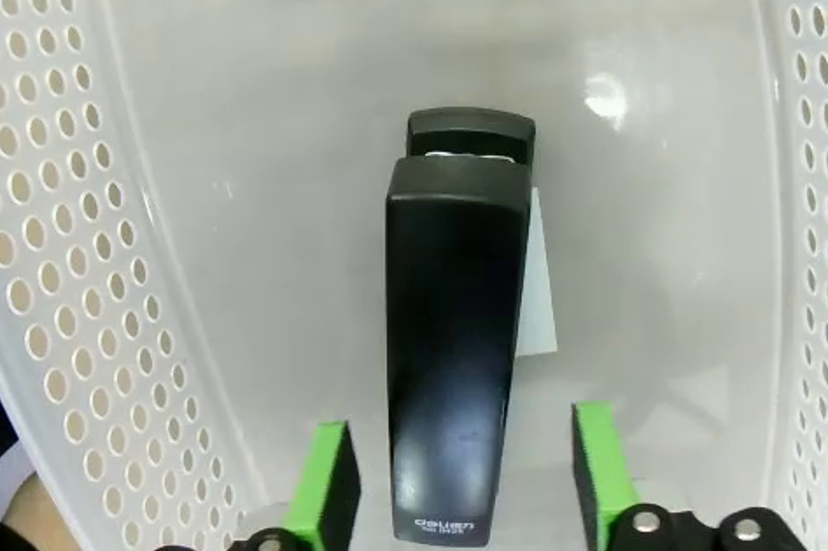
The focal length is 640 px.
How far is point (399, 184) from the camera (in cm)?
12.5
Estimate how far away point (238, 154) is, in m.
0.176
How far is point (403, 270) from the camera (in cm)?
13.0
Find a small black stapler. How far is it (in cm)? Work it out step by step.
Position in the image: (454, 348)
Edge pixels: (387, 322), (519, 330)
Size in pixels = √((519 − 387)² + (330 − 322)²) = 132 px
Real size ≈ 2.8 cm
Distance from the camera = focal length × real size / size in pixels = 640 × 2.8 / 132 = 13.6 cm
